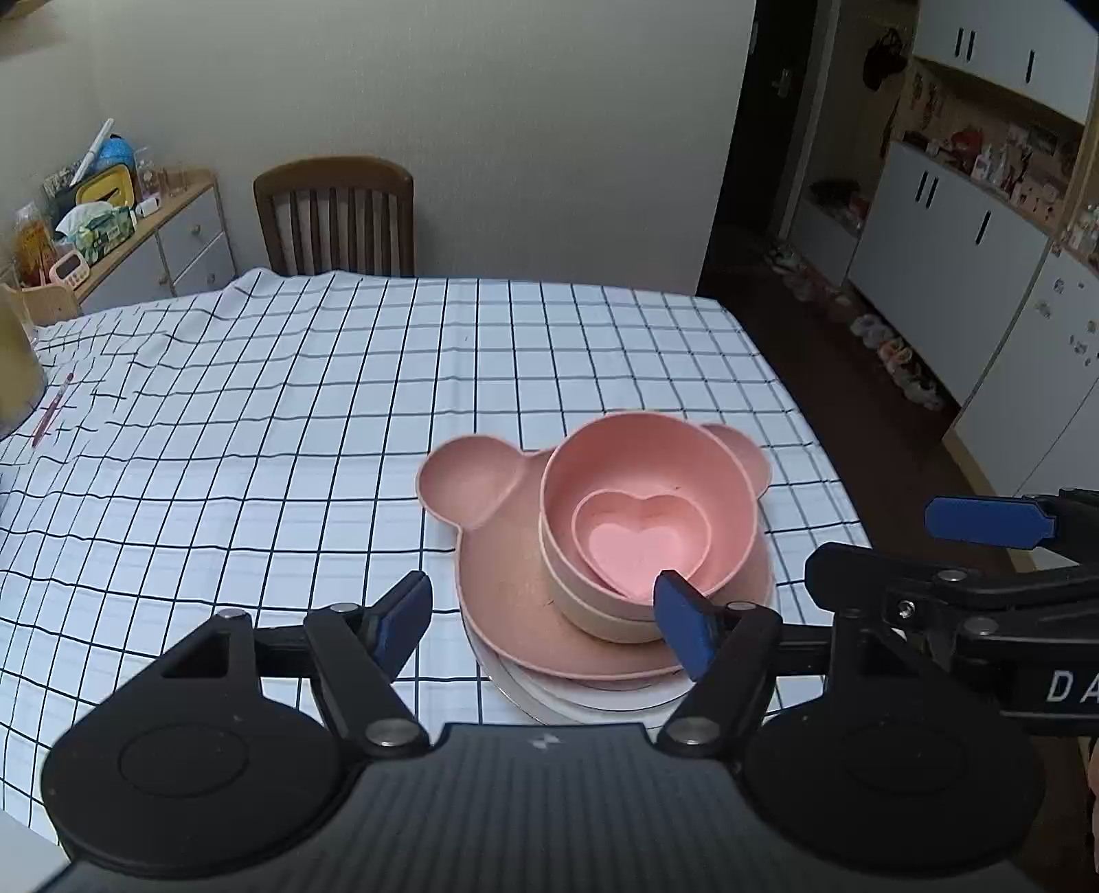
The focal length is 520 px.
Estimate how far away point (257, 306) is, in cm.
56.1
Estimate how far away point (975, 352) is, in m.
1.428
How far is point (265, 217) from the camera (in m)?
1.049
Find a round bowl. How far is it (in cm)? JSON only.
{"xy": [639, 454], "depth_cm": 29.2}
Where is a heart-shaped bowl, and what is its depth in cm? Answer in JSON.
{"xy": [627, 538], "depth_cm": 29.0}
